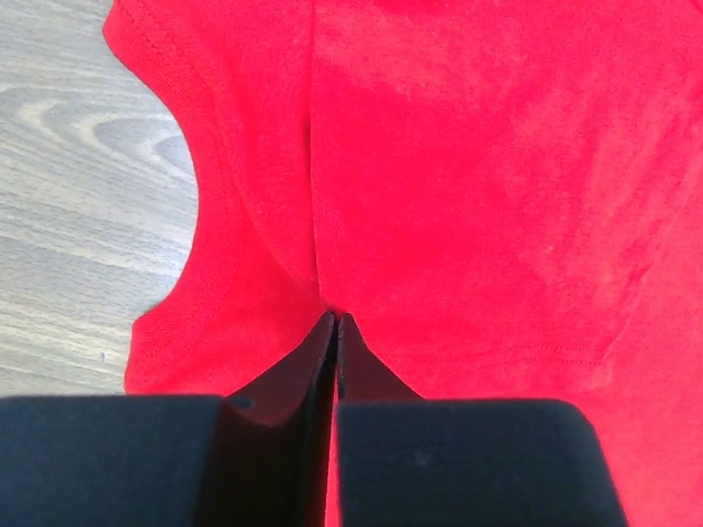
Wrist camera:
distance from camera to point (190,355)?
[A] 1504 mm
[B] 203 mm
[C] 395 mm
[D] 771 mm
B
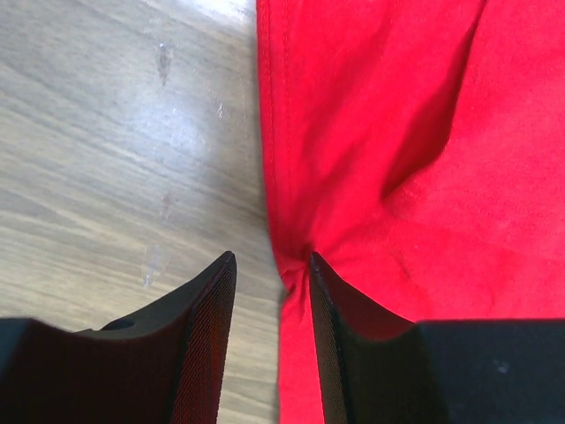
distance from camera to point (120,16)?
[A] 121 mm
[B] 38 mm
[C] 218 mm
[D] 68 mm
A
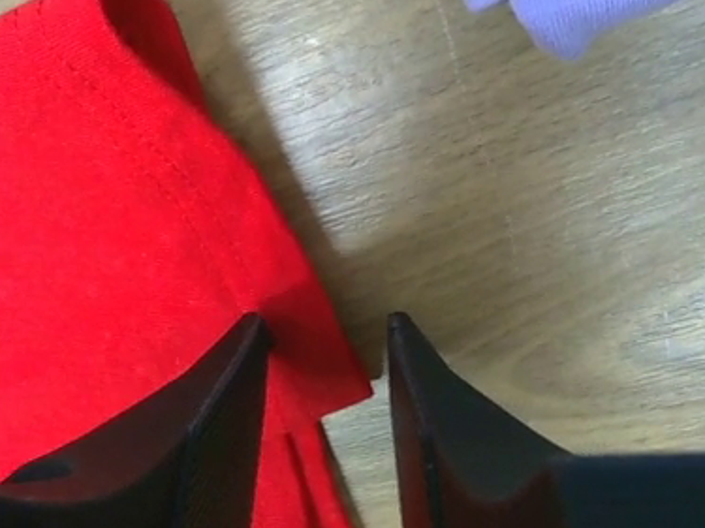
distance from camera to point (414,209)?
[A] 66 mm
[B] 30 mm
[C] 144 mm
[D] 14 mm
C
